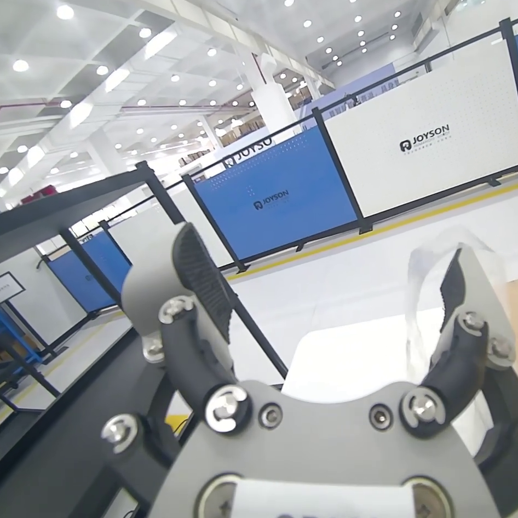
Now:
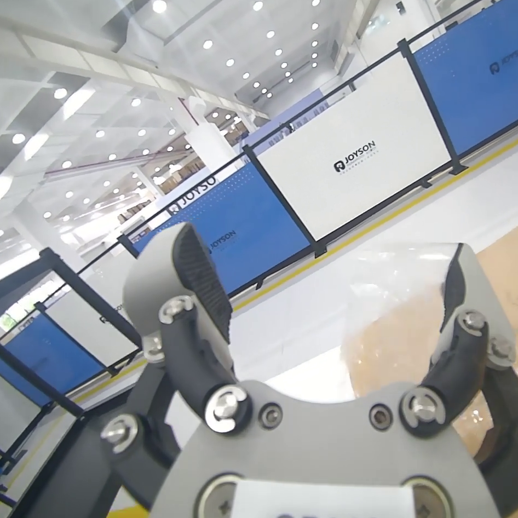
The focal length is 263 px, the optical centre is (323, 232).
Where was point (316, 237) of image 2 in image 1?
[364, 214]
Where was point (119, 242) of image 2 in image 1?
[177, 183]
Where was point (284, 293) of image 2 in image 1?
[322, 262]
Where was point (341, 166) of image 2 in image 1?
[407, 146]
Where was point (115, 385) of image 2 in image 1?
hidden
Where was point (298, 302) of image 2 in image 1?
[335, 273]
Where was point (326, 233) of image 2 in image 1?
[376, 212]
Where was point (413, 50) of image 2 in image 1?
[514, 33]
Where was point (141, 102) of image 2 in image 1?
[217, 53]
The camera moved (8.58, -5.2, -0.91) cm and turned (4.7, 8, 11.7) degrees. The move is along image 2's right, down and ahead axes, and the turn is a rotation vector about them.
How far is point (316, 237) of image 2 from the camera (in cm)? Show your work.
Match in image 1: (364, 214)
Lens distortion: small
Without the rotation = (364, 214) rotated by (-4.7, -8, -11.7) degrees = (325, 231)
Shift in x = 325 - 316 = 9 px, too small to triangulate
Depth by eye ≈ 261.7 cm
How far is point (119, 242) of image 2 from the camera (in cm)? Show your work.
Match in image 1: (177, 183)
Lens distortion: too large to triangulate
Depth by eye ≈ 239.4 cm
